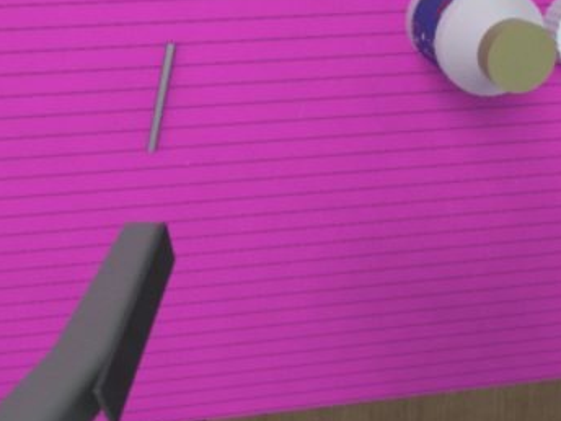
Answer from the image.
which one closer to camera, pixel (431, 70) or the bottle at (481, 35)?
bottle at (481, 35)
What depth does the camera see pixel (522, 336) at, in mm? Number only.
428
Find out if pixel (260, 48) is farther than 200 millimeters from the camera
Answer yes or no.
Yes.
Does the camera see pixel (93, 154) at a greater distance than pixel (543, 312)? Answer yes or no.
No.
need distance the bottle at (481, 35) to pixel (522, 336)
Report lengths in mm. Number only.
277
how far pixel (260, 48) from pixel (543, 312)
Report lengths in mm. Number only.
285
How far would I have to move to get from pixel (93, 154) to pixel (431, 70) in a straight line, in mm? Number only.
210
